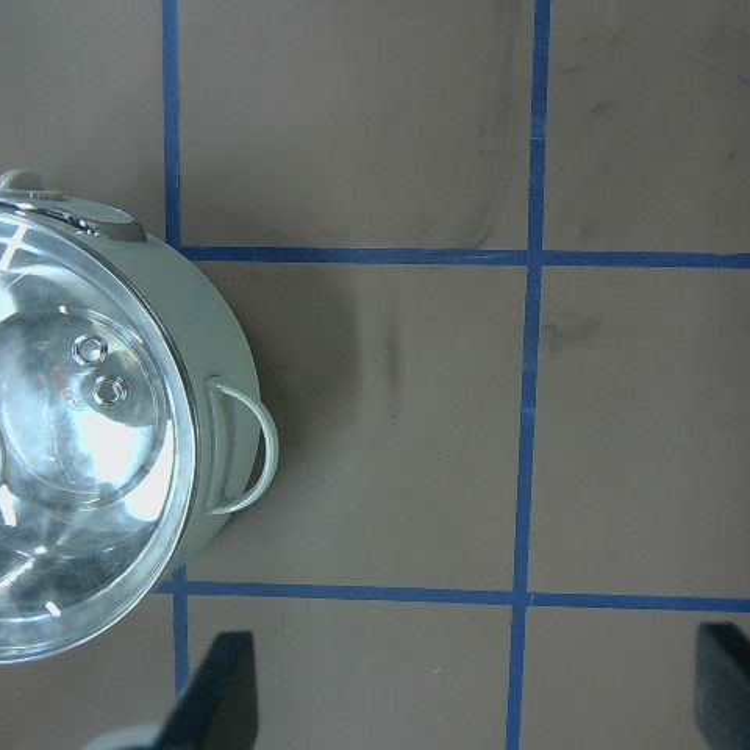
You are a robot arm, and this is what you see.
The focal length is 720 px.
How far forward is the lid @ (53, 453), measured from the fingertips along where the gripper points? 28.9 cm.
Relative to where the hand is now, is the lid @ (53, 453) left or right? Left.
